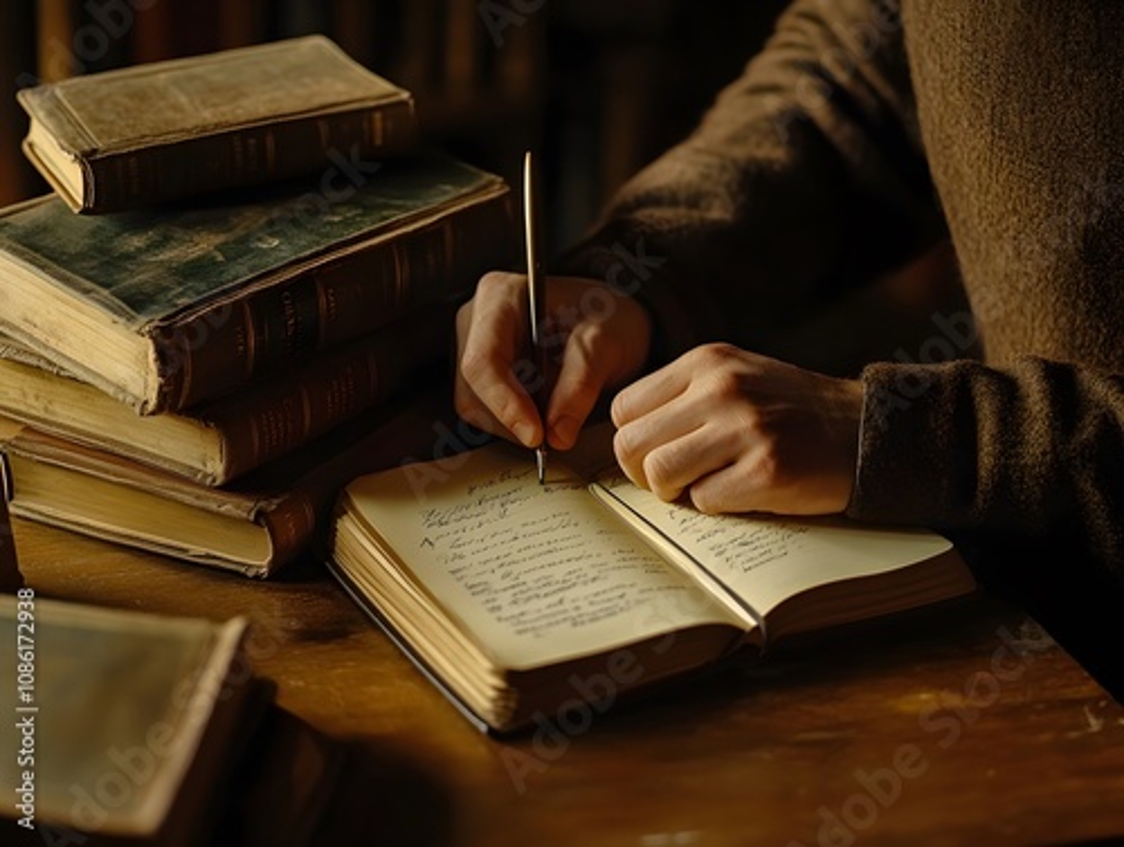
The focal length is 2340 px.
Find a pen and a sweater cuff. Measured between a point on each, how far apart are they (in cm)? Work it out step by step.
Pen: at (536, 299), depth ≈ 111.8 cm
Sweater cuff: at (911, 448), depth ≈ 106.6 cm
Difference in the image plane ≈ 18.5 cm
Depth difference = 111.8 - 106.6 = 5.2 cm
Total distance = √(difference in the image plane² + depth difference²) = √(18.5² + 5.2²) = 19.2 cm
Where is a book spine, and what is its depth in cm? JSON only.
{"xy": [324, 304], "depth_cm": 109.3}
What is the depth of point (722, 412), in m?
1.08
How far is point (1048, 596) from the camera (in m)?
1.13
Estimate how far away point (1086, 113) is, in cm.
117.9
